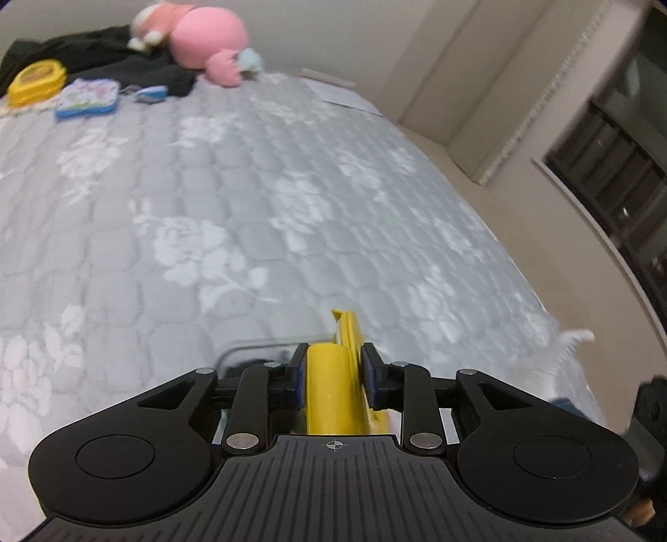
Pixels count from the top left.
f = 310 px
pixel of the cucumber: not in this picture
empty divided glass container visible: no
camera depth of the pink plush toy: 64.6 centimeters
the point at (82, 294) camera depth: 26.2 centimeters
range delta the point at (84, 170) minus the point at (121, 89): -12.8 centimeters
